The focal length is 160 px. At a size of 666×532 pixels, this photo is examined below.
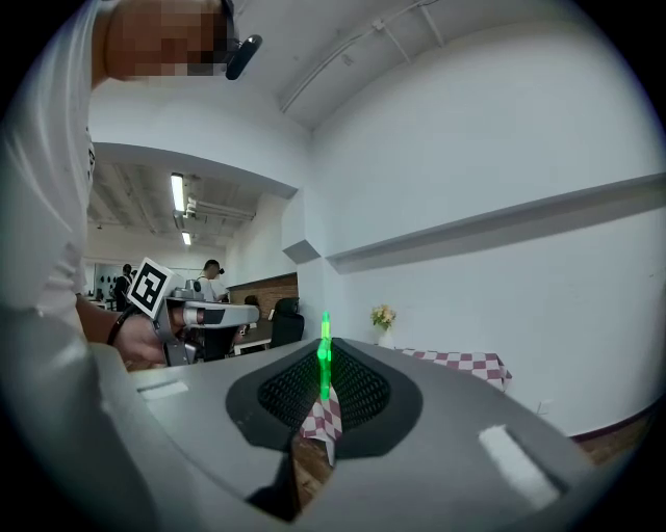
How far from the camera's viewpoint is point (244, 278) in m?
3.292

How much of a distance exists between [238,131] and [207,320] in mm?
1651

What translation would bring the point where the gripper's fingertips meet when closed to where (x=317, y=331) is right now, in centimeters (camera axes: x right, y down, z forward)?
(-13.0, 53.8, 118.7)

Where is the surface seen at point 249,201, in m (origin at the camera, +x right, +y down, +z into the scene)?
(-1.858, -1.387, 3.082)

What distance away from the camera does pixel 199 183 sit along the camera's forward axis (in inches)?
88.81

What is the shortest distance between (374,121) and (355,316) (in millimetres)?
1645

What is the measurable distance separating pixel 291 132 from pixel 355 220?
1367 millimetres

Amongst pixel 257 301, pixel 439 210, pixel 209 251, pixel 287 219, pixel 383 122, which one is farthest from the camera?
pixel 209 251

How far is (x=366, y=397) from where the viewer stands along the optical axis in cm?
6.7

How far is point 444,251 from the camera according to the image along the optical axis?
2.676 ft

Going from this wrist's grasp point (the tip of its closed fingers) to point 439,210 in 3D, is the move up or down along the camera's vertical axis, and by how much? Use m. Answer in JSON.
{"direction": "up", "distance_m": 0.335}

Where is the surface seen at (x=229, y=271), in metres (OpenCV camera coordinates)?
(-3.542, 0.265, 4.772)

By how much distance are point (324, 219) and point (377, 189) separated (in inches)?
21.23

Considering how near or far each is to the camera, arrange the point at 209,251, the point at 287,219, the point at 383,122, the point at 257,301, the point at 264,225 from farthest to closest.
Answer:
the point at 209,251
the point at 257,301
the point at 264,225
the point at 287,219
the point at 383,122

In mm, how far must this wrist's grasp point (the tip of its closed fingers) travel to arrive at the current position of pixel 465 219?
906

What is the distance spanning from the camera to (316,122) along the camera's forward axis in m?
1.535

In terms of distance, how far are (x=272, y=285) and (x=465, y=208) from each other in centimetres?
261.2

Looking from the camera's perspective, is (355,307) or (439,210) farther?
(355,307)

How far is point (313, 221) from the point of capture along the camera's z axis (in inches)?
51.96

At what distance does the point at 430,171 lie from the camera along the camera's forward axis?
739mm

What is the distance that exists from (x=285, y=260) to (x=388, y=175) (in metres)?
1.479

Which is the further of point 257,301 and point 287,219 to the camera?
point 257,301

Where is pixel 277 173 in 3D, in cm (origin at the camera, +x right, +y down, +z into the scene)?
(-50.5, -81.7, 125.1)

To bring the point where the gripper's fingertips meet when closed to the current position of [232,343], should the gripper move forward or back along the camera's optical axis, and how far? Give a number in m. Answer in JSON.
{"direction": "forward", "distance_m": 0.110}

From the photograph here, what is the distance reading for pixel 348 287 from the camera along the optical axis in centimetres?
133.9

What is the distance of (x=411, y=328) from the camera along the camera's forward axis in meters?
0.929

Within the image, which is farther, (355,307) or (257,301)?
(257,301)
